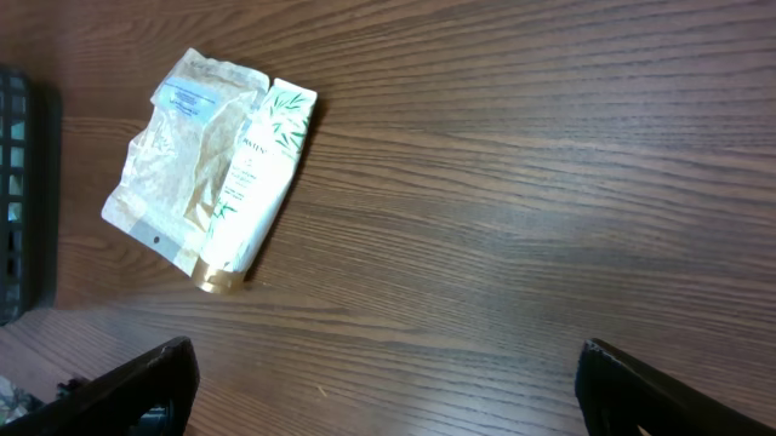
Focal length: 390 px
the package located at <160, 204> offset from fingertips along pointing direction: 31.8 cm
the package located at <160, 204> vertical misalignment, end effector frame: down: 9.3 cm
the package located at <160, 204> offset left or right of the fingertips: left: 24.5 cm
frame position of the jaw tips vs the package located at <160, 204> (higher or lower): lower
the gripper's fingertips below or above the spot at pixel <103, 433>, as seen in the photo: above
